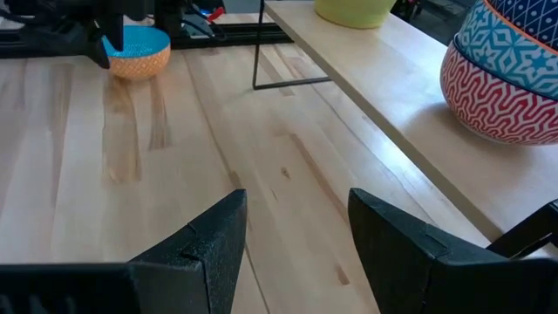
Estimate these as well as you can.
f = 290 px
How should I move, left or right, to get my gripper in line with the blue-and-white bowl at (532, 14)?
Right
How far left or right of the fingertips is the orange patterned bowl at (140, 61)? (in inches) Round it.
Left: 9 in
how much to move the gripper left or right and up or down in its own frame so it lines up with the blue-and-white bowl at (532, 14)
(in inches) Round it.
Right: 5 in, then up: 3 in
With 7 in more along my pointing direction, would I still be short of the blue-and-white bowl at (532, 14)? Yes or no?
No
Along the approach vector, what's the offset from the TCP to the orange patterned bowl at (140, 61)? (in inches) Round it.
14 in
